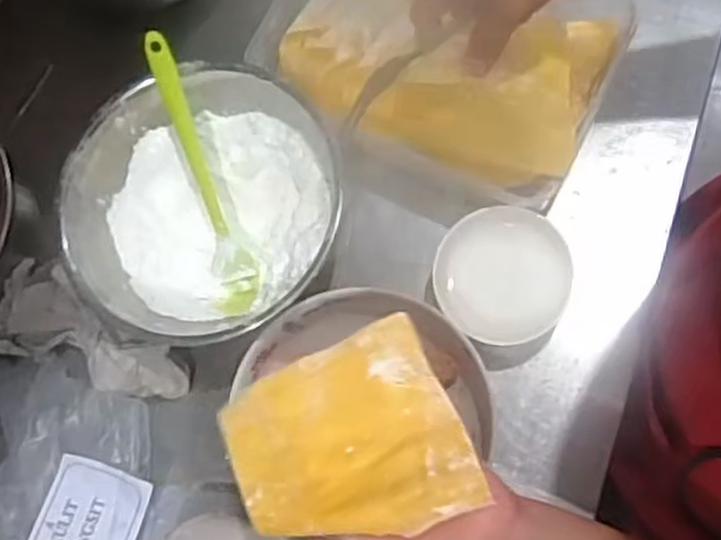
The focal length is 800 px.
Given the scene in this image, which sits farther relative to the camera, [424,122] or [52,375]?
[52,375]

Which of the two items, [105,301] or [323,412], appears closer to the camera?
[323,412]

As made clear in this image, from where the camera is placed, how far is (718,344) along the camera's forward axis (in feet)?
1.29

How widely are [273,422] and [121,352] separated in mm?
167

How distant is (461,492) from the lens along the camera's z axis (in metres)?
0.40

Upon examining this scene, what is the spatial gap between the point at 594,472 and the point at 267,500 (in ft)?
0.76

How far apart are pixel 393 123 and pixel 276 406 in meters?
0.20

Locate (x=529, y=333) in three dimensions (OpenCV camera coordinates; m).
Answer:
(0.112, 0.042, 0.525)

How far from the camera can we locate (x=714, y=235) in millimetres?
403

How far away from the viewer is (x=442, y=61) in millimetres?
483

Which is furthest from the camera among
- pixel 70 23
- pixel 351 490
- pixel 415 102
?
pixel 70 23

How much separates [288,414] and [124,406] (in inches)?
7.18

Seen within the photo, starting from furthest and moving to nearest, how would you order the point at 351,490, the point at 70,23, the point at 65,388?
the point at 70,23 > the point at 65,388 > the point at 351,490

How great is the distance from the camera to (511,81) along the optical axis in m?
0.48

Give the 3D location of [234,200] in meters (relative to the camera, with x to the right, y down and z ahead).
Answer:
(-0.093, -0.051, 0.602)

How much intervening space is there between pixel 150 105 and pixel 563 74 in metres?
0.30

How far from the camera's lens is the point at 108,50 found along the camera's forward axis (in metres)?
0.68

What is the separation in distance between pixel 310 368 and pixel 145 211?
0.718 feet

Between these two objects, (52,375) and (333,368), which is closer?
(333,368)

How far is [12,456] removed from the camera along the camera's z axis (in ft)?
1.85

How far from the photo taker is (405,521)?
1.283ft

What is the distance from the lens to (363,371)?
0.43 metres

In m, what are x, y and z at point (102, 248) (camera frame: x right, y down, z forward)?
(-0.175, -0.014, 0.563)
